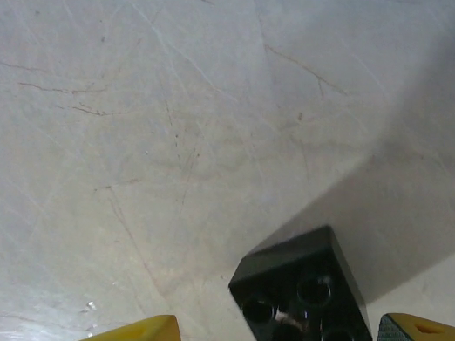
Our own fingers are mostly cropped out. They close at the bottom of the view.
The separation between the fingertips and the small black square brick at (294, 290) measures 0.012 meters.
